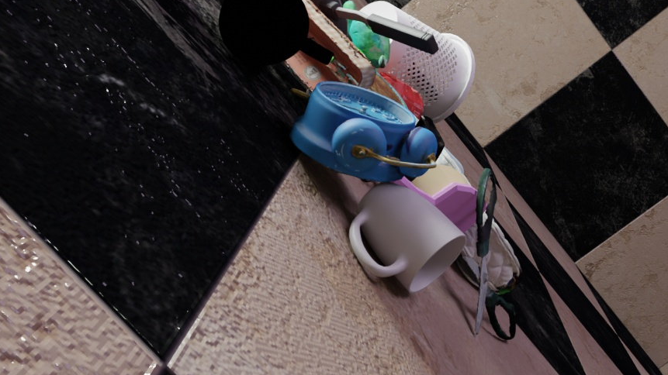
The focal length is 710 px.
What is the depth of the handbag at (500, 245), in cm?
98.8
